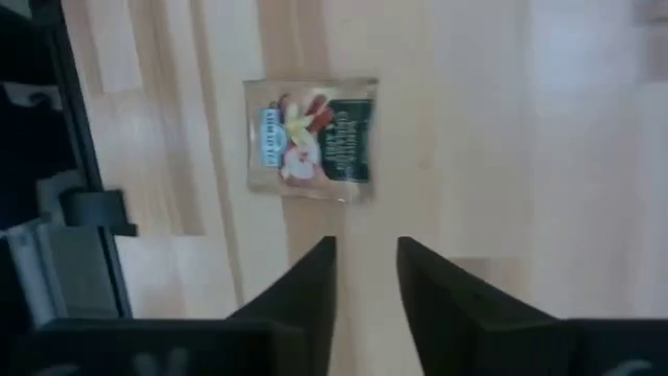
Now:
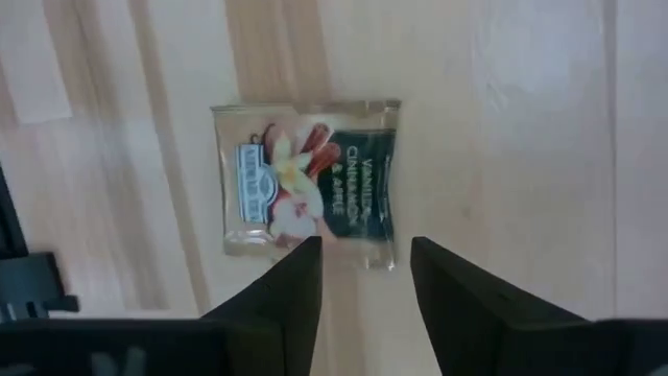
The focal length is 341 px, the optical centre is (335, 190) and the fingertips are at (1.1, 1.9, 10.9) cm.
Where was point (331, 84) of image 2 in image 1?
[330, 65]
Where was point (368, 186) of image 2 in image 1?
[353, 141]
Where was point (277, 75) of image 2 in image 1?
[291, 59]
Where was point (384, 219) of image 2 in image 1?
[364, 166]
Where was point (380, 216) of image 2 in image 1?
[361, 164]
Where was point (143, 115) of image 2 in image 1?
[194, 87]
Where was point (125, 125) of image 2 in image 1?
[181, 95]
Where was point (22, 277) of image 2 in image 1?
[96, 208]
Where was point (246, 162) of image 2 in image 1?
[267, 122]
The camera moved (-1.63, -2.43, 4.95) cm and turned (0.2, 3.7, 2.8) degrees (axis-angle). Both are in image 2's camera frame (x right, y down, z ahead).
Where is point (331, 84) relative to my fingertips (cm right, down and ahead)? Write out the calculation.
Same point in image 1: (330, 65)
Lens distortion: small
With the camera's turn undone = (330, 65) rotated by (-0.2, -3.7, -2.8) degrees = (302, 67)
Shift in x = 302 - 331 = -29 px
Pixels from centre = 302 - 335 = -33 px
Depth = (focal length * move right - pixels from centre * move ahead) / shift = (341 * (-1.63) - (-33) * 4.95) / (-29) = (-555.83 - (-163.35)) / (-29) = -392.48 / (-29) = 13.5 cm
Right of the camera = (x - centre x) * depth / focal length = (331 - 335) * 13.5 / 341 = -0.2 cm
Down from the camera = (y - centre y) * depth / focal length = (84 - 190) * 13.5 / 341 = -4.2 cm
From the fingertips = (right, down, depth) - fingertips = (-0.2, -4.2, 13.5) - (1.1, 1.9, 10.9) = (-1.3, -6.1, 2.6) cm
Is that point where the fingertips would close? no
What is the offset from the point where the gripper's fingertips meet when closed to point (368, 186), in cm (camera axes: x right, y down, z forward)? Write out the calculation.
Same point in image 1: (353, 141)
Lens distortion: small
With the camera's turn undone = (353, 141) rotated by (-0.2, -3.7, -2.8) degrees = (329, 142)
Shift in y = 142 - 186 = -44 px
Pixels from centre = 142 - 190 = -48 px
Depth = (focal length * move down - pixels from centre * move ahead) / shift = (341 * (-2.43) - (-48) * 4.95) / (-44) = (-828.63 - (-237.6)) / (-44) = -591.03 / (-44) = 13.4 cm
Right of the camera = (x - centre x) * depth / focal length = (368 - 335) * 13.4 / 341 = 1.3 cm
Down from the camera = (y - centre y) * depth / focal length = (186 - 190) * 13.4 / 341 = -0.2 cm
From the fingertips = (right, down, depth) - fingertips = (1.3, -0.2, 13.4) - (1.1, 1.9, 10.9) = (0.2, -2.1, 2.5) cm
Is that point where the fingertips would close? no
